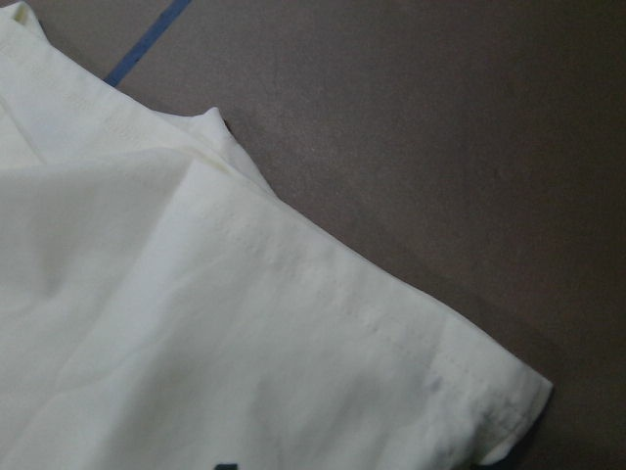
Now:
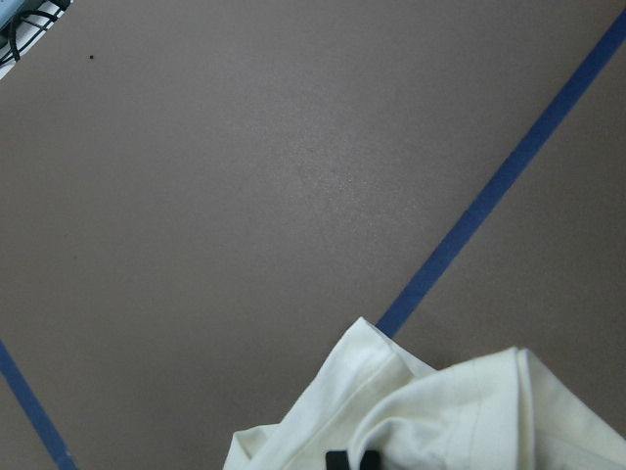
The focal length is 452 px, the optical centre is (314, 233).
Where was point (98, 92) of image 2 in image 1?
out of view
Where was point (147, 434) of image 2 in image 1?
out of view
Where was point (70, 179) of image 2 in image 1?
out of view
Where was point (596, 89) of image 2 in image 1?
out of view
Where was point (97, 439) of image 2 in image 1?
out of view
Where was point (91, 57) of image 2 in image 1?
out of view
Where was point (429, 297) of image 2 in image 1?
[154, 46]
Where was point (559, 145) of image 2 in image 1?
out of view
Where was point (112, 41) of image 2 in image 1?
out of view
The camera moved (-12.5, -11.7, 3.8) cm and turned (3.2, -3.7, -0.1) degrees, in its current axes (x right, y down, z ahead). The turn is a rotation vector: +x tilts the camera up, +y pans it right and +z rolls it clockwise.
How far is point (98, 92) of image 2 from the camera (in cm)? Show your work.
Same point in image 1: out of view, so can't triangulate
Depth by eye ≈ 35.1 cm
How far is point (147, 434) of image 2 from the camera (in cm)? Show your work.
Same point in image 1: out of view, so can't triangulate
Depth by eye ≈ 23.6 cm
